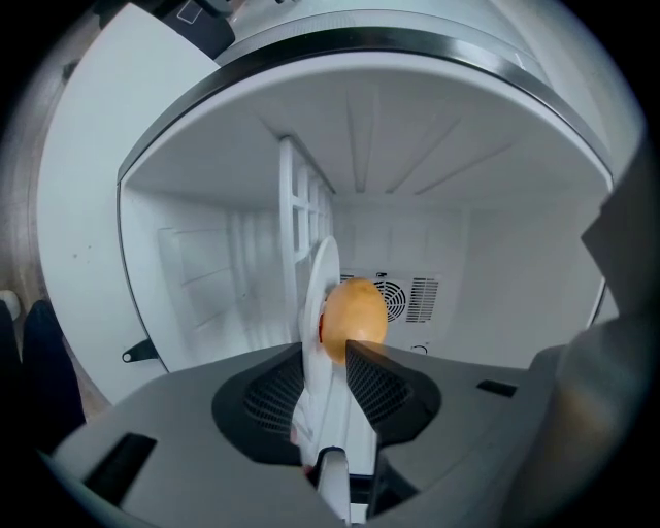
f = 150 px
How distant is the fan vent seen at (x=401, y=300) from the white fridge seen at (x=207, y=279)? Report lengths in m. A rough figure will do.
=> 0.30 m.
Find the distance between the fan vent seen at (x=401, y=300) and the camera. Report lengths in m. A rough figure will do.
=> 0.25 m.
Which is farther out, point (x=202, y=219) or point (x=347, y=160)?
=> Point (x=202, y=219).
i need the depth for the white fridge seen at (x=207, y=279)
Report lengths in m. A rough figure will do.
=> 0.18 m.
Which one is farther, camera-wise: point (x=233, y=203) or point (x=245, y=189)?
=> Point (x=233, y=203).
Guess how far point (x=466, y=278) is from the lens. Report lengths in m. A rough figure will do.
=> 0.20 m.
depth of point (x=354, y=184)
Report lengths in m. A rough figure will do.
=> 0.16 m.
